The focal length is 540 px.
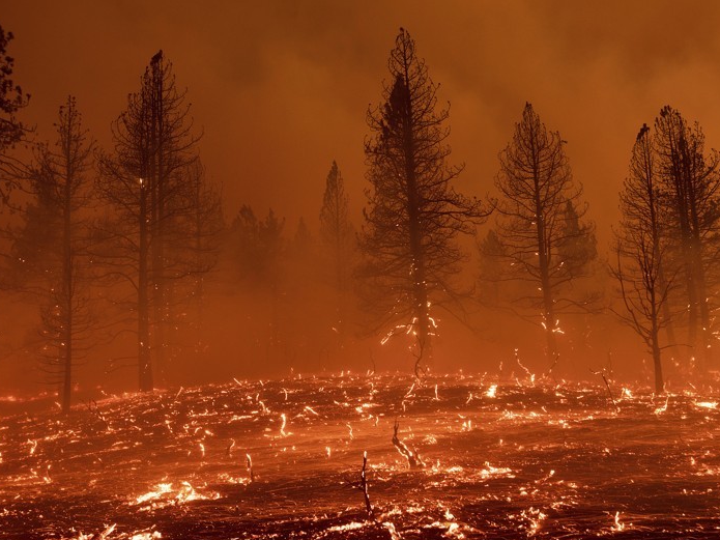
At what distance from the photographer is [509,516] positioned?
4.51 meters

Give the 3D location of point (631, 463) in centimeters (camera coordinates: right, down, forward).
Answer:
(312, 223, 610)

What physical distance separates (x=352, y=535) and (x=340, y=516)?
1.65ft

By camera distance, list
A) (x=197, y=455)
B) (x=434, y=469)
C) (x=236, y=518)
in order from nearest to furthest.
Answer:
(x=236, y=518)
(x=434, y=469)
(x=197, y=455)

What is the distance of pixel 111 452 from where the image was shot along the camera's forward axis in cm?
955

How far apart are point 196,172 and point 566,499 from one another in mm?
32771

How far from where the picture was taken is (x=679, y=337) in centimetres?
3507

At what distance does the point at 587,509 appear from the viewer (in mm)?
4535

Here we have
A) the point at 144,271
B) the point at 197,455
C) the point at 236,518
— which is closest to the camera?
the point at 236,518

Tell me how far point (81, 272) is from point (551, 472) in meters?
34.1

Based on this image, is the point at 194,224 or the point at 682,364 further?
the point at 194,224

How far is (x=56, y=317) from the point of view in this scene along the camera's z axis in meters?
19.8

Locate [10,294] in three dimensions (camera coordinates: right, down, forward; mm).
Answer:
(-22733, 1648, 35600)

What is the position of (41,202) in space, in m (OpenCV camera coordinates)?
(-17.37, -3.66, 29.98)

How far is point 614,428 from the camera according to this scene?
860 centimetres

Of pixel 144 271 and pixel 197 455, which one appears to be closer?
pixel 197 455

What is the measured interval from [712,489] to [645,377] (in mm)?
25183

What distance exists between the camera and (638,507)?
449 cm

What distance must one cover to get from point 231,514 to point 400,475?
1.99 m

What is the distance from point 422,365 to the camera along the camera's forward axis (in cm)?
2290

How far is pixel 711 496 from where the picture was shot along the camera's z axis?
4.64 m

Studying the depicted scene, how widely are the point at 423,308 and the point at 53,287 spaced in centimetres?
1916

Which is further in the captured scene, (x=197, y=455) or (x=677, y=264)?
(x=677, y=264)
